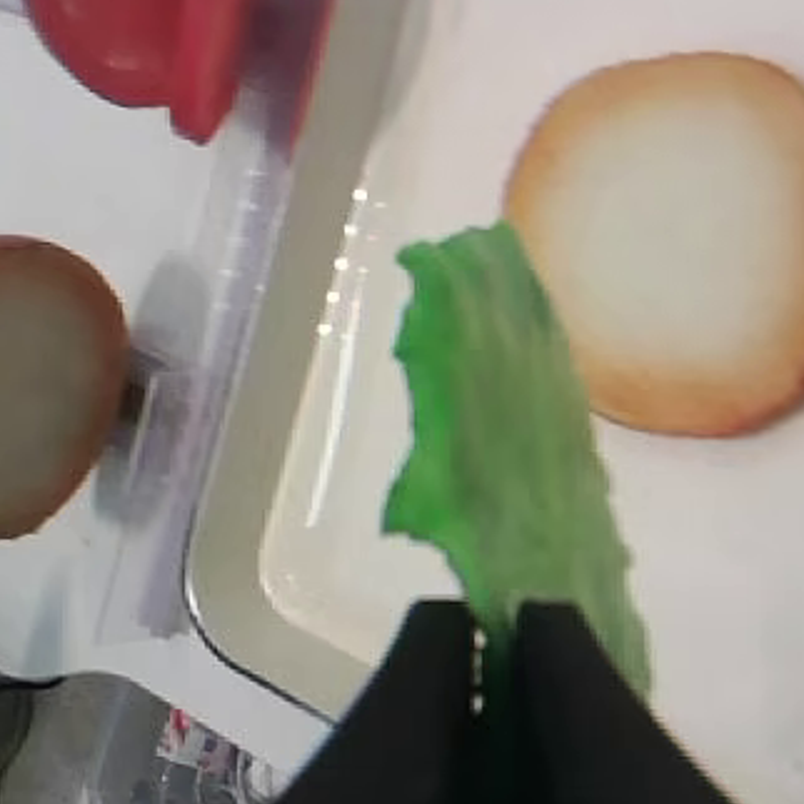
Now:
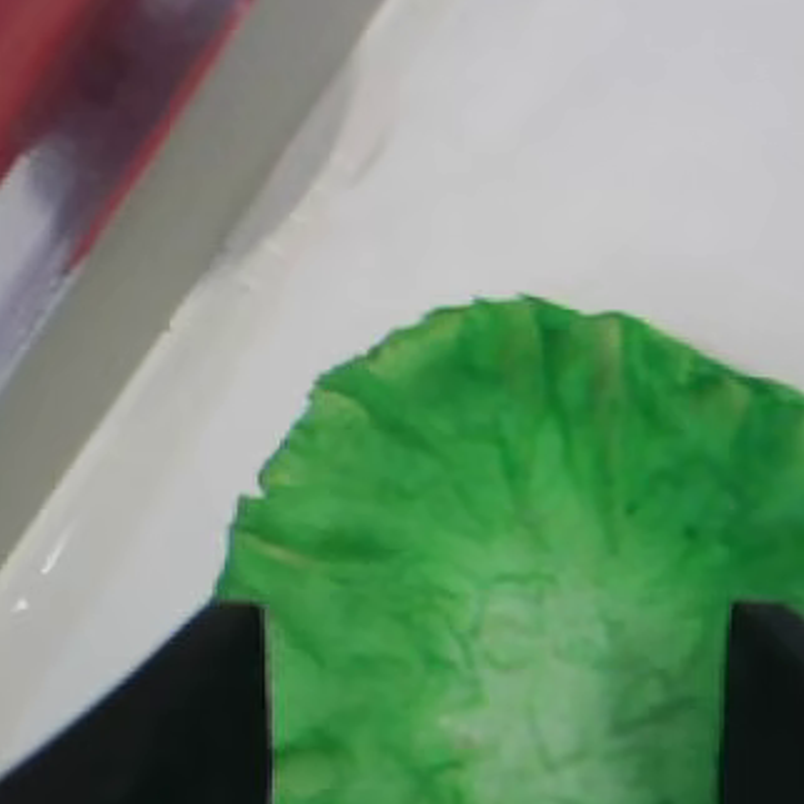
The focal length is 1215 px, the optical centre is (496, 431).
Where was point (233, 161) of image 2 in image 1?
[370, 45]
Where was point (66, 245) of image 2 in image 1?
[279, 148]
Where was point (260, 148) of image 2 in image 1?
[385, 31]
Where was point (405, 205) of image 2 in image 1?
[491, 30]
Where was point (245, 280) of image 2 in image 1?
[402, 124]
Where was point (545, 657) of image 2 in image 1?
[666, 245]
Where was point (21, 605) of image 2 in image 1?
[326, 393]
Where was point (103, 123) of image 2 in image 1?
[276, 61]
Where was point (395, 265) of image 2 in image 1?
[497, 72]
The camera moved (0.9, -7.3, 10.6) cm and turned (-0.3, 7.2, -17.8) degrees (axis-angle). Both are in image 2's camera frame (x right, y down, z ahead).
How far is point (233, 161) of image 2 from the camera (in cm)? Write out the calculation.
Same point in image 1: (370, 45)
Lens distortion: small
Without the rotation = (370, 45) rotated by (0.3, -7.2, 17.8) degrees = (343, -12)
Parallax in y = -12 - 161 = -173 px
Pixels from centre = -12 - 431 = -443 px
Depth = (focal length × move down - pixels from centre × move ahead) / parallax = (1215 × (-7.3) - (-443) × 10.6) / (-173) = (-8869.5 - (-4695.8)) / (-173) = -4173.7 / (-173) = 24.1 cm
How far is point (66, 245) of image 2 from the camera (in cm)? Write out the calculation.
Same point in image 1: (279, 148)
Lens distortion: small
Without the rotation = (279, 148) rotated by (0.3, -7.2, 17.8) degrees = (221, 56)
Parallax in y = 56 - 245 = -189 px
Pixels from centre = 56 - 431 = -375 px
Depth = (focal length × move down - pixels from centre × move ahead) / parallax = (1215 × (-7.3) - (-375) × 10.6) / (-189) = (-8869.5 - (-3975)) / (-189) = -4894.5 / (-189) = 25.9 cm
